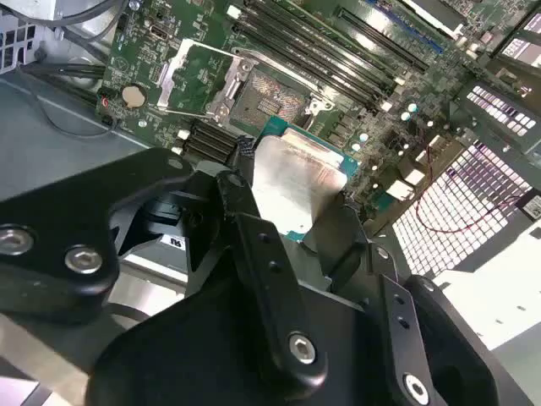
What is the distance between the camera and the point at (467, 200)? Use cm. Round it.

approx. 27 centimeters

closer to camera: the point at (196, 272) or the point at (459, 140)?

the point at (196, 272)

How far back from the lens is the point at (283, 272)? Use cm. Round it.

approx. 8 centimeters

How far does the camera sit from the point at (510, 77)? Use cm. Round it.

approx. 23 centimeters

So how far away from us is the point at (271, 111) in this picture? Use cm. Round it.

approx. 31 centimeters

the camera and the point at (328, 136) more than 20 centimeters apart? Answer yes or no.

yes

